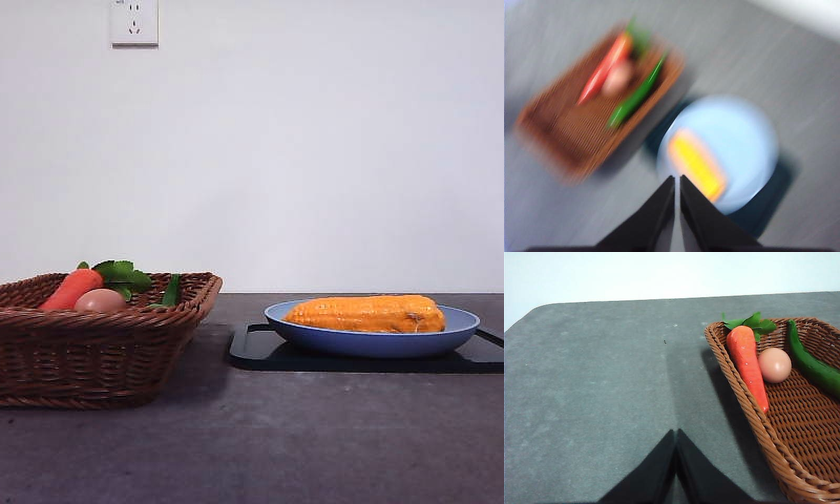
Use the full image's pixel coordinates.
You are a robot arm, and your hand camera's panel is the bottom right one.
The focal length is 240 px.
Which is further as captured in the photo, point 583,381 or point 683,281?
point 683,281

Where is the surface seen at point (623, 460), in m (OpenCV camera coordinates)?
(-0.054, 0.086, 0.251)

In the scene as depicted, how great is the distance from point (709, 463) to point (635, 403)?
9.72 inches

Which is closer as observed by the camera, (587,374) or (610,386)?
(610,386)

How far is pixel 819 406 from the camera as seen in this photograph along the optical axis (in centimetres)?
29.5

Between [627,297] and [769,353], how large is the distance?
50.9cm

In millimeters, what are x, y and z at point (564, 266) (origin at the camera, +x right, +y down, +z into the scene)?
(-298, -299, 639)

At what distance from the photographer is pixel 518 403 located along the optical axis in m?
0.328

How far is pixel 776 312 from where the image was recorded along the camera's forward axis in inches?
23.85

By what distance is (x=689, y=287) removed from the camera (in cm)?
71.2

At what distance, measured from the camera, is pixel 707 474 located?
7.9cm

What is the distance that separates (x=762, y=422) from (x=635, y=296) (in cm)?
60.8

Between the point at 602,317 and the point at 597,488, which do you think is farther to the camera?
the point at 602,317

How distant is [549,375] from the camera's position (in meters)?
0.385

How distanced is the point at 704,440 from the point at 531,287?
2.165 feet

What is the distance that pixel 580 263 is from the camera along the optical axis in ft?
2.105

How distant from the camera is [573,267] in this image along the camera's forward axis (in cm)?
64.5
